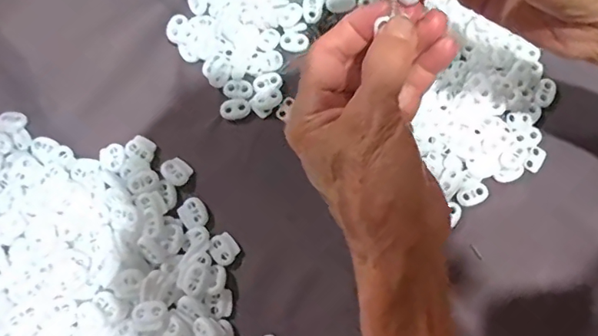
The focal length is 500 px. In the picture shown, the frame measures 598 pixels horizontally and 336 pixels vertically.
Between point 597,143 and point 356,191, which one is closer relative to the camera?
point 356,191

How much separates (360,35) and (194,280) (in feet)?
0.654

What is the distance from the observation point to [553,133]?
369 millimetres

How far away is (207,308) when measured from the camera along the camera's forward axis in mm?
340

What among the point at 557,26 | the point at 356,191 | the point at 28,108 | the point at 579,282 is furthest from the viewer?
the point at 28,108

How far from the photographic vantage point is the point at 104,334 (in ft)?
1.075

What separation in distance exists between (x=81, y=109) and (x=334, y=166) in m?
0.249

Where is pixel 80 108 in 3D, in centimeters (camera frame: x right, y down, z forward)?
(-16.7, -4.6, 38.4)

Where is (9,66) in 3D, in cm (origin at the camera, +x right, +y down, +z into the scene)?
(-22.6, -8.0, 39.2)

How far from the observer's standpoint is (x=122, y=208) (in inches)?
13.76

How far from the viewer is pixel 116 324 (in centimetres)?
32.6

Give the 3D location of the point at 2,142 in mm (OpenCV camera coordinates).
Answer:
(-217, -19, 368)

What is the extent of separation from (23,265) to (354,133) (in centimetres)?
25.4

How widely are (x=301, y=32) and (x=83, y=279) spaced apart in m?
0.235

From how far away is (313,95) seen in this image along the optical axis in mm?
235

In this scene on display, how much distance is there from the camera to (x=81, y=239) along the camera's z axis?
1.111 ft

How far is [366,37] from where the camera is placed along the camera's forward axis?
240 mm

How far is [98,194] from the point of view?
1.163 feet

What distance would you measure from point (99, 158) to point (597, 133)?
0.367 m

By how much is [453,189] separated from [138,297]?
0.745 feet

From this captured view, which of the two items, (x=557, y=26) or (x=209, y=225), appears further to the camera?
(x=209, y=225)

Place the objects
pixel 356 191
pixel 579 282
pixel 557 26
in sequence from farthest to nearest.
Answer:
pixel 579 282
pixel 557 26
pixel 356 191

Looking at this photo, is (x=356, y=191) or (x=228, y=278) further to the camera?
(x=228, y=278)
